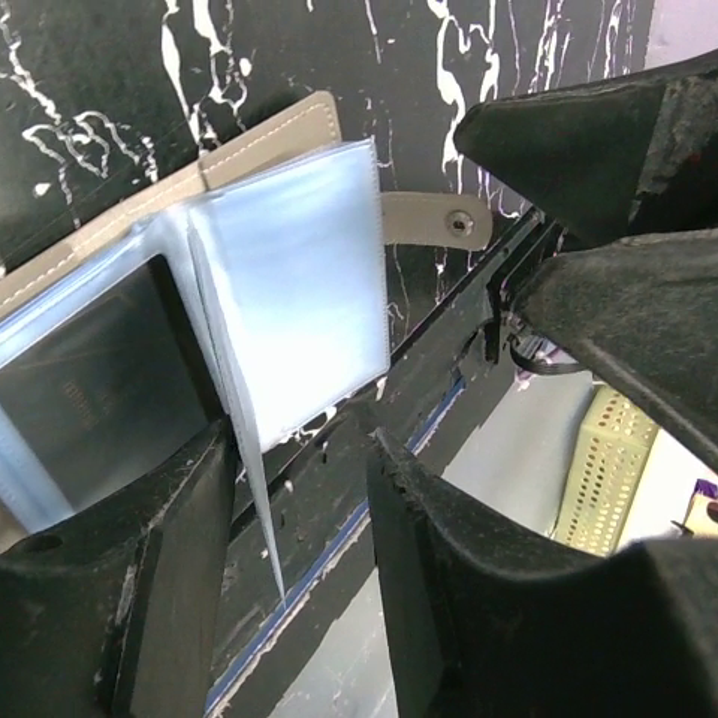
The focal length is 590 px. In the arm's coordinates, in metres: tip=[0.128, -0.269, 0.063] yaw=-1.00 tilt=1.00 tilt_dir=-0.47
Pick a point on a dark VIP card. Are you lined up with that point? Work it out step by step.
Dark VIP card: pixel (109, 395)
Going straight down, the gripper lands at: (181, 389)
Offset right in the image ~ -0.023 m
Offset up in the image ~ 0.007 m
Image right, in the arm's axes = (cos(yaw), sin(yaw)) = (cos(-1.00), sin(-1.00)) = (0.540, -0.841)
Image up, in the arm's axes = (-sin(yaw), cos(yaw)) = (0.841, 0.540)
Move = offset right * image right + offset up * image up = -0.023 * (0.540, -0.841) + 0.007 * (0.841, 0.540) = (-0.007, 0.023) m
New position = tip + move = (0.128, -0.269) + (-0.007, 0.023) = (0.121, -0.246) m
Length of the move = sqrt((-0.007)**2 + 0.023**2) = 0.024 m
Lined up (within 0.02 m)? 0.024 >= 0.02, so no
